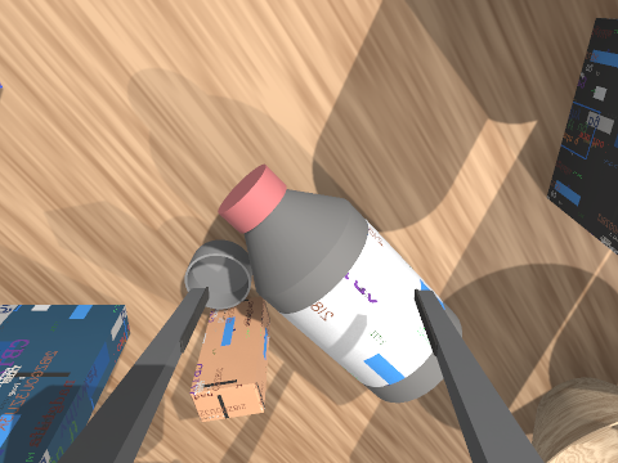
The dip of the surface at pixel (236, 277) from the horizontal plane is 0 degrees.
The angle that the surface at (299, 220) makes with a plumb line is 39 degrees.
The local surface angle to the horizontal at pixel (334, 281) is 17 degrees.
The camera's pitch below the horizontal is 63 degrees.
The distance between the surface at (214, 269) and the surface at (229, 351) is 5 cm.
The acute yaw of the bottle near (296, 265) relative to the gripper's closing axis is 48 degrees.
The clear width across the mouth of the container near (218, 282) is 3 cm.
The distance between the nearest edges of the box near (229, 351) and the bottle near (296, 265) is 2 cm.
